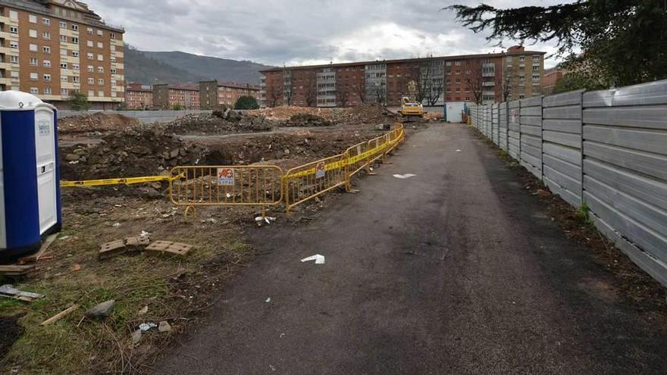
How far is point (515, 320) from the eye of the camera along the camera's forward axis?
3971 mm

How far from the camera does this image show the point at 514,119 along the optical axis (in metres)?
15.6

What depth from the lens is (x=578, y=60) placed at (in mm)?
12180

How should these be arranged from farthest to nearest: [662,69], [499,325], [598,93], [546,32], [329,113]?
[329,113] → [546,32] → [662,69] → [598,93] → [499,325]

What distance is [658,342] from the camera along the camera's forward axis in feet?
11.5

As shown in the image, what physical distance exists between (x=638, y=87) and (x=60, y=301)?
22.8 feet

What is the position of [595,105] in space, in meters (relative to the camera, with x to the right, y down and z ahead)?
(4.04, -1.26, 6.54)

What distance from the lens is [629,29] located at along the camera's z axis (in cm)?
759

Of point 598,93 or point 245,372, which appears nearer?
point 245,372

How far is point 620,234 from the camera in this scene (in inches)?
221

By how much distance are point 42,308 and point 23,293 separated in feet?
1.90

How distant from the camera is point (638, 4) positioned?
24.7ft

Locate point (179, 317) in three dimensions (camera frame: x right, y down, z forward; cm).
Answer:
(-153, 128, 420)

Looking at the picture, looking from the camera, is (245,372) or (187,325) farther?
(187,325)

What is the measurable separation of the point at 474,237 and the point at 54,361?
18.1ft

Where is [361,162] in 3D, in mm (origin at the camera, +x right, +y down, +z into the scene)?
(984, -866, 14680)

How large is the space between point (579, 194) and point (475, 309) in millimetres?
4534

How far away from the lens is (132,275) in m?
5.25

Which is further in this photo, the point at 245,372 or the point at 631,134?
the point at 631,134

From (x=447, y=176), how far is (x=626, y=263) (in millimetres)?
7691

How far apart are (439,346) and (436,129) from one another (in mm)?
36090

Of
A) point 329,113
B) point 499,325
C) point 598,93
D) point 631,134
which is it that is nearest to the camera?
point 499,325

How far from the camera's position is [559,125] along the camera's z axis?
28.5ft
